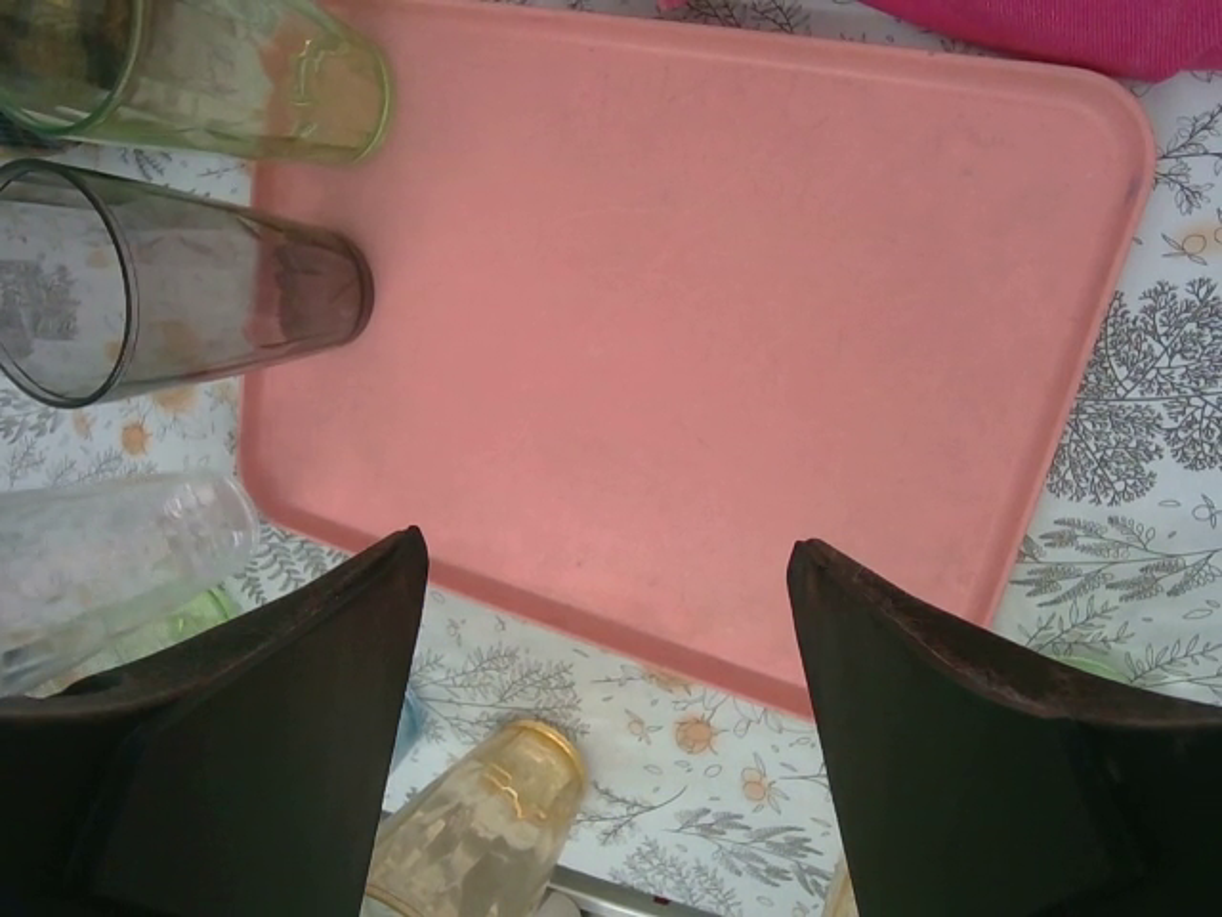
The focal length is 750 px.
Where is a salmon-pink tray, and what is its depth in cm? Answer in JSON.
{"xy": [732, 295], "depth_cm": 31.4}
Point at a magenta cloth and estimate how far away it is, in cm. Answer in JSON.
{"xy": [1148, 39], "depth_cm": 23.7}
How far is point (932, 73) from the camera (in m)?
0.27
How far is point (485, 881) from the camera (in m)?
0.30
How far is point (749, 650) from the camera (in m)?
0.34
